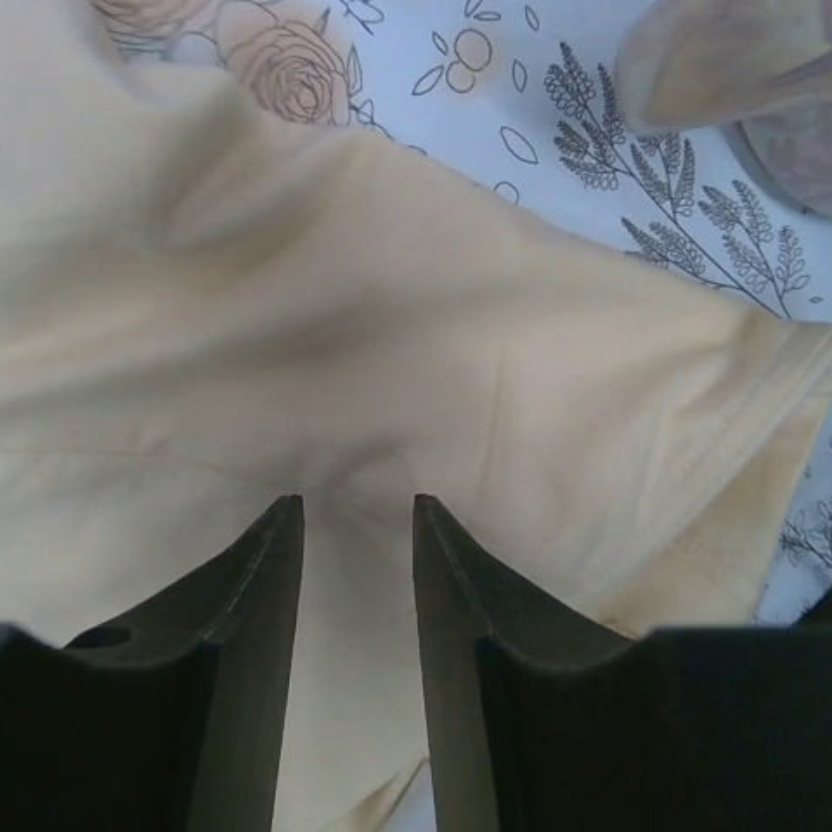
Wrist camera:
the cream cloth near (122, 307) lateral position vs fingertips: left by 5.2 cm
